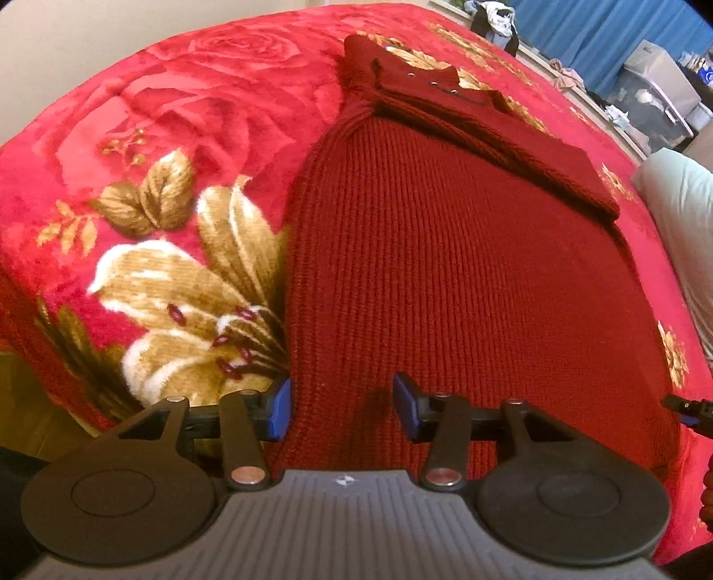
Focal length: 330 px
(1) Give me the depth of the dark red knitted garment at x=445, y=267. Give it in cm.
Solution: 22.6 cm from the camera.
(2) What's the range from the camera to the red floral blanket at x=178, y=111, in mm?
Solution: About 226 mm.
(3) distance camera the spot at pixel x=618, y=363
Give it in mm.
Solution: Looks like 254 mm.
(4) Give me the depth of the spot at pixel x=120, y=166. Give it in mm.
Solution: Its depth is about 189 mm.
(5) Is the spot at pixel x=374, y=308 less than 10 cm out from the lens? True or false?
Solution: false
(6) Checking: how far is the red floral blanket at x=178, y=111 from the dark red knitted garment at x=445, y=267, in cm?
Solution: Best guess: 25.7 cm.
